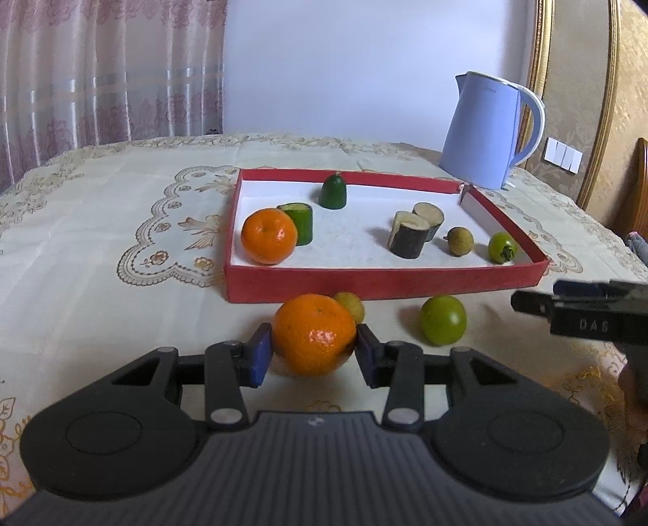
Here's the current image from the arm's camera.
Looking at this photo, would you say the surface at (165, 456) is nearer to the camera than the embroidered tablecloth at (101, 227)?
Yes.
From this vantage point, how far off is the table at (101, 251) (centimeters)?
Roughly 23.3 centimeters.
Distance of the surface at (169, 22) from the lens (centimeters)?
Roughly 74.4 centimeters.
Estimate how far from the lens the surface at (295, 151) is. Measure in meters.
Roughly 0.527 meters.
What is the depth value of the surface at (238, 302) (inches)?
Roughly 8.1 inches.
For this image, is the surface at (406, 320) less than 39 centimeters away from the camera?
Yes.
